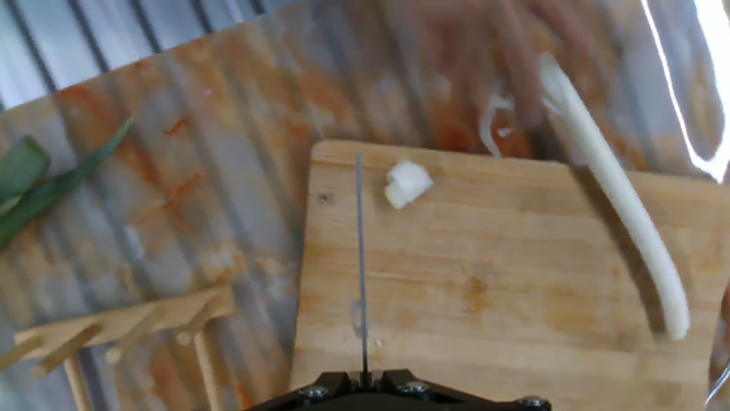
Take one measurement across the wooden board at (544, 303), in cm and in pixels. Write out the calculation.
Physical size ≈ 33.0 cm
Edge pixels: (302, 275), (715, 323)
Size in the image = √((715 - 302)² + (323 - 275)²) = 416 px
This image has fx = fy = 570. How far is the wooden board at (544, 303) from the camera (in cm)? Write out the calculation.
Distance = focal length × physical size / size in the image = 570 × 33.0 / 416 = 45.2 cm
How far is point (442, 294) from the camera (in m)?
0.44
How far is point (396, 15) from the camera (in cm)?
42.8
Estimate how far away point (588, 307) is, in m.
0.45
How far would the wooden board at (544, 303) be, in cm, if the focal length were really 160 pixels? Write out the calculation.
Distance = focal length × physical size / size in the image = 160 × 33.0 / 416 = 12.7 cm
